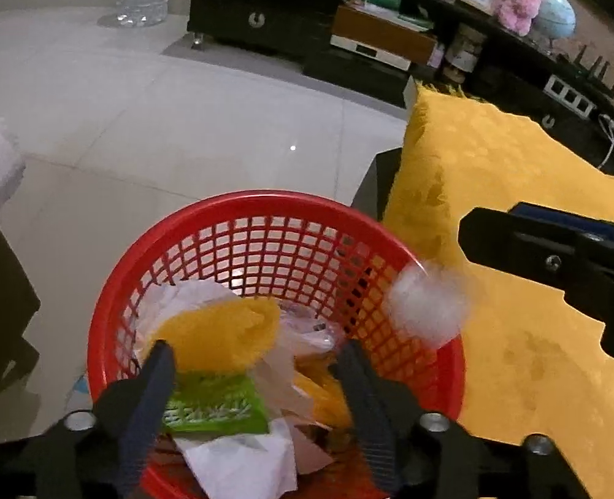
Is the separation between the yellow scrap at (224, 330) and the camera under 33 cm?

yes

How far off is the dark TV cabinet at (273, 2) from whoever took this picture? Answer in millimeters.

1005

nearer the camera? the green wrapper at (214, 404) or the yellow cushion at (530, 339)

green wrapper

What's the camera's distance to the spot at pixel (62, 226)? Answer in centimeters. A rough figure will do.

61

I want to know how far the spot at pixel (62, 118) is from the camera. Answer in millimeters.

802

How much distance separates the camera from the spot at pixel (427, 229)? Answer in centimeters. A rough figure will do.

31

